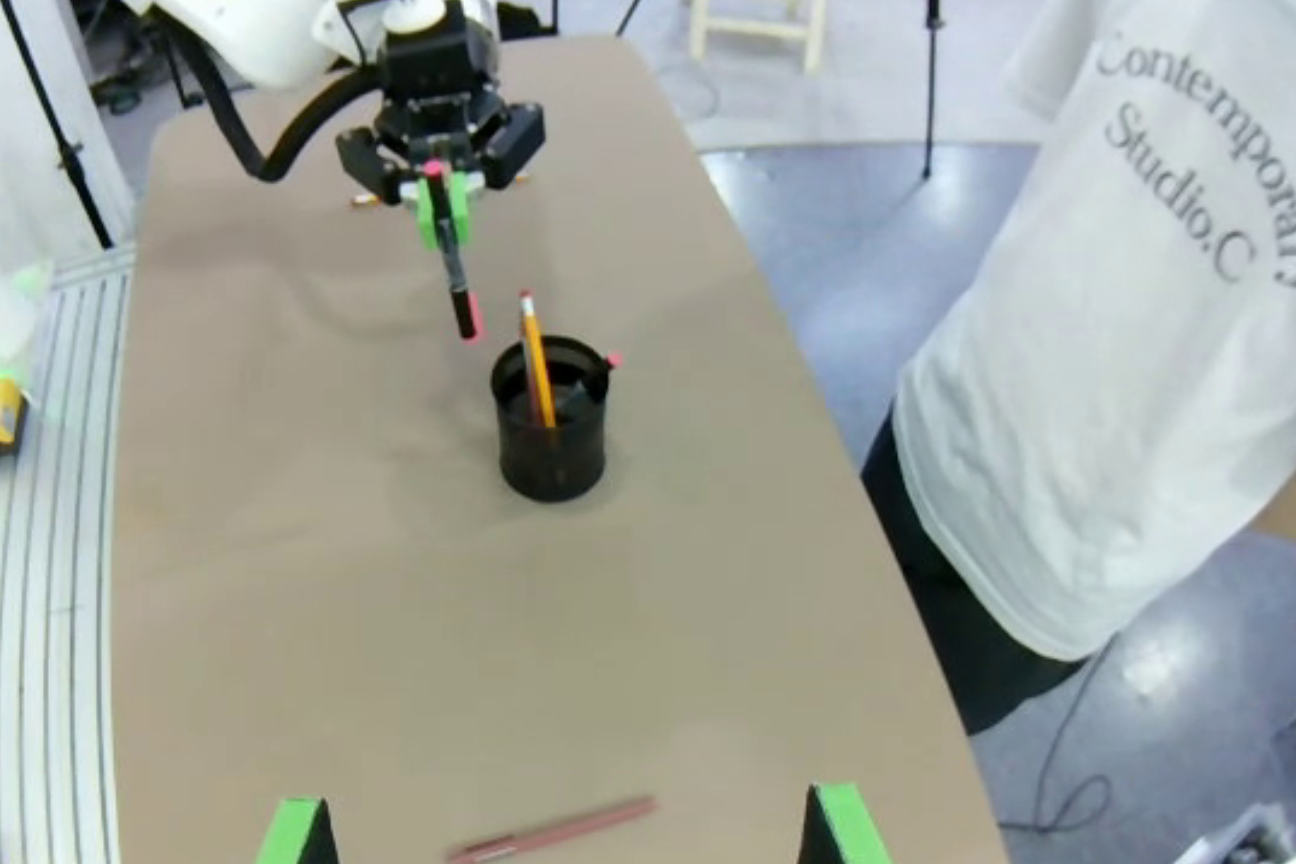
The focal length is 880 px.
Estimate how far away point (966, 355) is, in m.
0.686
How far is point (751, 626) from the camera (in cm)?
61.6
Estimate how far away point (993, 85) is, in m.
2.541
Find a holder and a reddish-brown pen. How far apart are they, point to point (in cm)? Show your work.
Holder: at (561, 435), depth ~ 59.4 cm
Reddish-brown pen: at (553, 833), depth ~ 54.8 cm
Difference across the image ~ 26.1 cm
Depth difference = 59.4 - 54.8 = 4.6 cm
Straight-line distance = sqrt(difference across the image**2 + depth difference**2) = sqrt(26.1**2 + 4.6**2) = 26.5 cm
